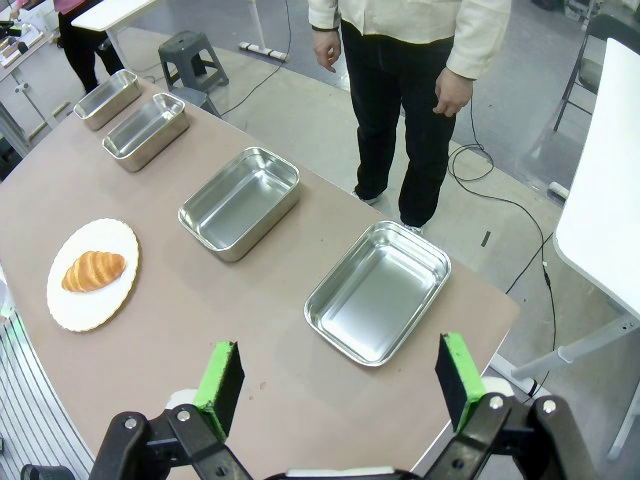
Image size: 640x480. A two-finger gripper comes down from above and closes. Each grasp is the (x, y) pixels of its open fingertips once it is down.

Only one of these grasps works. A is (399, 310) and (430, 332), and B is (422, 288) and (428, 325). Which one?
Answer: A

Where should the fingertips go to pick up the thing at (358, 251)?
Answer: [[401, 308], [436, 321]]

